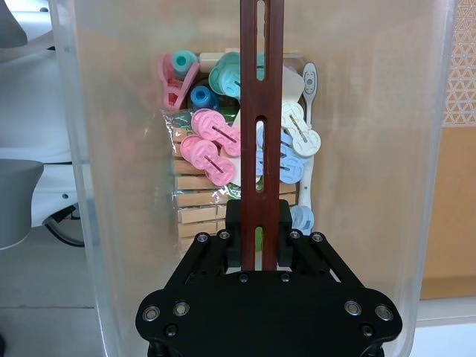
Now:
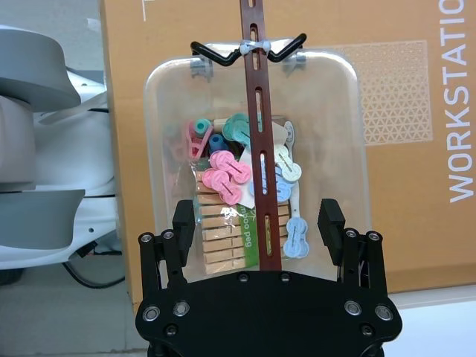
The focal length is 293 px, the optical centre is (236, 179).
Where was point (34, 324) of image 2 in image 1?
[16, 279]
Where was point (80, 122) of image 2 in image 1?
[37, 65]
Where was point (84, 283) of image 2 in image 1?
[66, 241]
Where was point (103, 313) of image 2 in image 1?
[88, 271]
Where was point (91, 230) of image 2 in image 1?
[65, 196]
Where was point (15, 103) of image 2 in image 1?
out of view
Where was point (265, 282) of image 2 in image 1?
on the gripper
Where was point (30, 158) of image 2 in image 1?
out of view
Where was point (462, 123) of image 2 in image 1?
out of view
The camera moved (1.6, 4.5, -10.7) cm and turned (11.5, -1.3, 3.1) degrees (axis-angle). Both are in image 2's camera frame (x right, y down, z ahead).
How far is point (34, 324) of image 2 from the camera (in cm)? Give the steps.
In image 1: (16, 279)
Lens distortion: small
Without the rotation = (16, 279) rotated by (-11.5, 1.3, -3.1) degrees = (13, 361)
Parallax in y = 361 - 324 = 37 px
Pixels from centre = 361 - 179 = 182 px
Depth = (focal length * move down - pixels from centre * move ahead) / parallax = (293 * 4.5 - 182 * (-10.7)) / 37 = (1318.5 - (-1947.4)) / 37 = 3265.9 / 37 = 88.3 cm
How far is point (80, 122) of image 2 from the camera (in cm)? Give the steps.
In image 1: (37, 65)
Lens distortion: small
Without the rotation = (37, 65) rotated by (-11.5, 1.3, -3.1) degrees = (52, 140)
Parallax in x = 52 - 80 = -28 px
Pixels from centre = 52 - 236 = -184 px
Depth = (focal length * move right - pixels from centre * move ahead) / parallax = (293 * 1.6 - (-184) * (-10.7)) / (-28) = (468.8 - 1968.8) / (-28) = -1500 / (-28) = 53.6 cm
